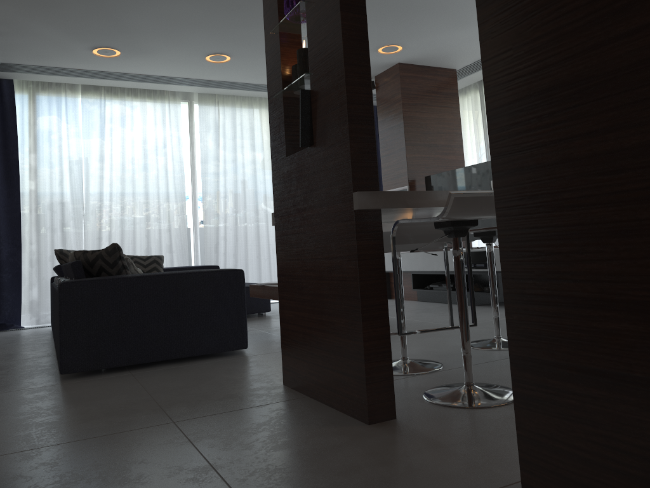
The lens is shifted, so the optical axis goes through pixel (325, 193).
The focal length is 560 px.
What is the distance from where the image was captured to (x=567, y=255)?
1125 mm

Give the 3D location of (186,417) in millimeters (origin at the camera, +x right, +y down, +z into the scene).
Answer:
(-504, 814, 2047)

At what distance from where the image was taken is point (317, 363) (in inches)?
84.6

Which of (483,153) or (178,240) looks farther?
(483,153)

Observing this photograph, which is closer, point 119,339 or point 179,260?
point 119,339

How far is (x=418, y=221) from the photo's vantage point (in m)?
2.07

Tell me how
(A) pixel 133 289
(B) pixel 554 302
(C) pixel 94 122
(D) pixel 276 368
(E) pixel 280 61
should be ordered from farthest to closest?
1. (C) pixel 94 122
2. (A) pixel 133 289
3. (D) pixel 276 368
4. (E) pixel 280 61
5. (B) pixel 554 302

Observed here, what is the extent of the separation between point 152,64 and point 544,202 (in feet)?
16.9

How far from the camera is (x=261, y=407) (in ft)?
6.92

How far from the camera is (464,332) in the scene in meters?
2.11

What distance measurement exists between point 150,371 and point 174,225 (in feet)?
12.2

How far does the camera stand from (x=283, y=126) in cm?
243

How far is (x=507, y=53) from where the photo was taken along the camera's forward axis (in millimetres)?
1264

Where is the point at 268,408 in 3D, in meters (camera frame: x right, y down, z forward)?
(-0.21, 0.80, 2.10)

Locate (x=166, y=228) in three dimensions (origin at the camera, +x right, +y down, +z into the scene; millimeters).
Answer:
(-1823, 397, 6455)

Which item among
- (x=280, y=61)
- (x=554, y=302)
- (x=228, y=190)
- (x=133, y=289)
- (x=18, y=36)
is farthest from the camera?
(x=228, y=190)

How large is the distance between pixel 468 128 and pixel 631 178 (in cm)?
653

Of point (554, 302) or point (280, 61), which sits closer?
point (554, 302)

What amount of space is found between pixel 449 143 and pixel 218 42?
2.73m

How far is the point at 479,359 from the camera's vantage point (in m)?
2.73

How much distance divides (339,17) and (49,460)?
1.69 metres

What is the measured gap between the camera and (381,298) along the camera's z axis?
1896 mm

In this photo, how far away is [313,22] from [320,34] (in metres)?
0.08
